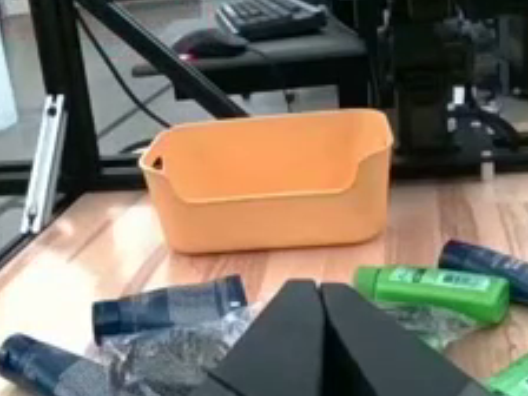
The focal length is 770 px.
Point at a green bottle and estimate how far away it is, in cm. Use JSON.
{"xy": [472, 295], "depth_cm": 46.9}
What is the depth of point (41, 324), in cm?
54.7
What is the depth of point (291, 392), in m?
0.072
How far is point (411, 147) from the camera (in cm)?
75.3
